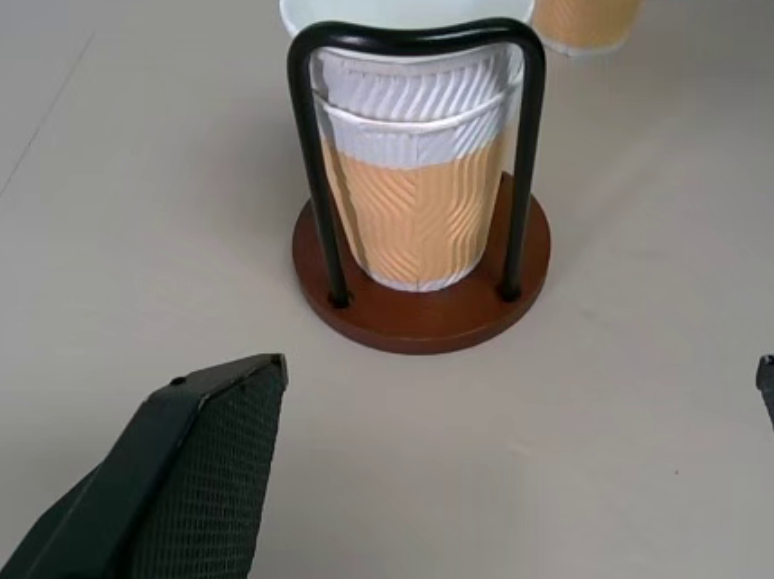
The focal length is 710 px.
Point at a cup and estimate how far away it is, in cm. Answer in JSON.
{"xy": [414, 183], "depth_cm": 21.3}
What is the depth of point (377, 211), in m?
0.227
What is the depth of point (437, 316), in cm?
25.9
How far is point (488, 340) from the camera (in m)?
0.262
